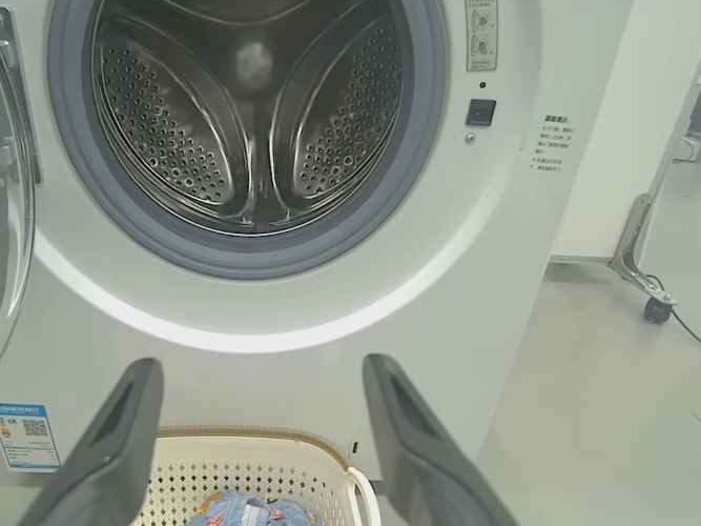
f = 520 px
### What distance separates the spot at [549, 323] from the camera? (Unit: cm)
I'd estimate 115.1 centimeters.

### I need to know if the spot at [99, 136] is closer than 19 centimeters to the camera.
no

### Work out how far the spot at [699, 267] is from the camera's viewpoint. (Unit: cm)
Depth: 154.9 centimeters.

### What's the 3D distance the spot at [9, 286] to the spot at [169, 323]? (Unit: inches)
Around 9.9 inches.

